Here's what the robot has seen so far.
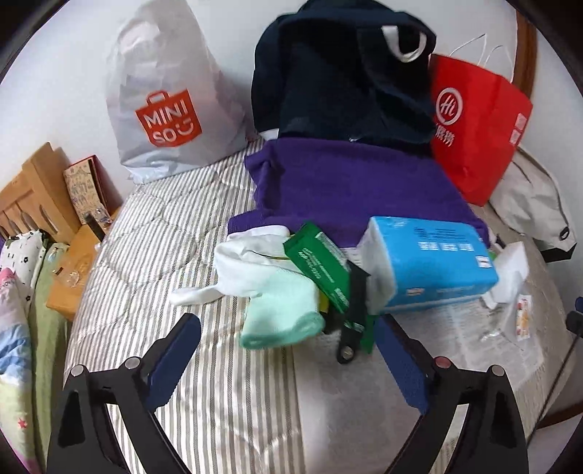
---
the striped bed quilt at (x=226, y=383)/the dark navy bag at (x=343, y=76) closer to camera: the striped bed quilt
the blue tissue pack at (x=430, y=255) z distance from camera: 17.7 cm
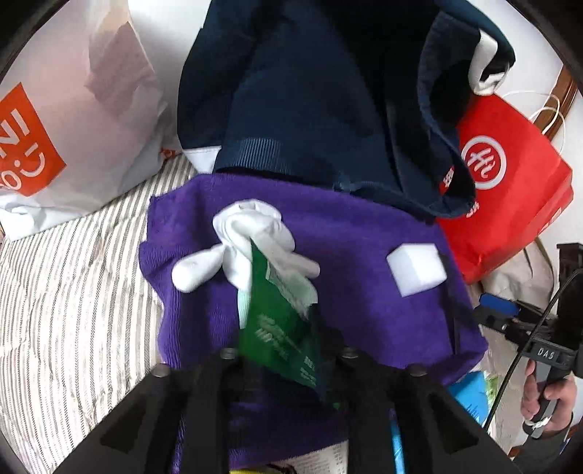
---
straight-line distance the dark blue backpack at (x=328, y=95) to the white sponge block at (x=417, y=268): 21.0 cm
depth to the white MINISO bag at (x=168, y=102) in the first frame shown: 22.1 cm
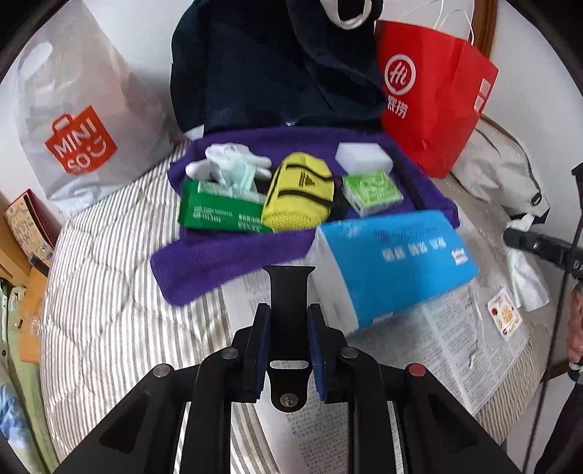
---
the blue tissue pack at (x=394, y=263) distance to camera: 15.7 cm
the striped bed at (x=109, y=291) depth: 18.4 cm
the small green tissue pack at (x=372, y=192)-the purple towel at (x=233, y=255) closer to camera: the purple towel
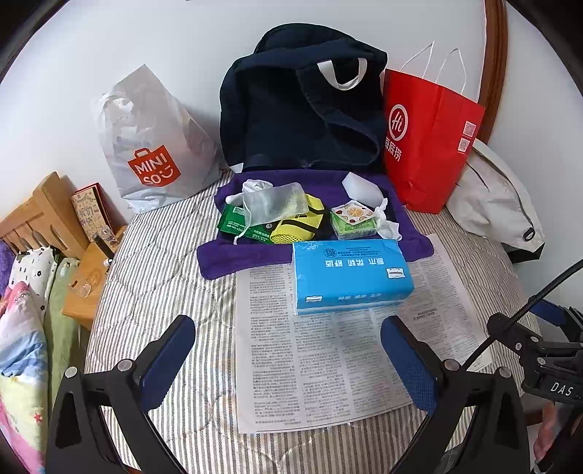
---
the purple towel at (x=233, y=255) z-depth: 32.2 cm
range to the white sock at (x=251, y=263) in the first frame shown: 17.2 cm
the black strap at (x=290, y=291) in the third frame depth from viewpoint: 12.2 cm
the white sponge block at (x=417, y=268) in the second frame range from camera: 20.6 cm
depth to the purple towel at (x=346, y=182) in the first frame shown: 32.7 cm
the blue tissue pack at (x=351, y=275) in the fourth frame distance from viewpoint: 26.3 cm
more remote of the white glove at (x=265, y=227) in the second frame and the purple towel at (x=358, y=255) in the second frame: the purple towel
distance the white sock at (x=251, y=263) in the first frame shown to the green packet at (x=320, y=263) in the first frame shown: 5.6 cm
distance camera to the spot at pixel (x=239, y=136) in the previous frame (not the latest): 28.9 cm
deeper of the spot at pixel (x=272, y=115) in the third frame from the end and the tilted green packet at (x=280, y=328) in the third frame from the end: the spot at pixel (x=272, y=115) in the third frame from the end
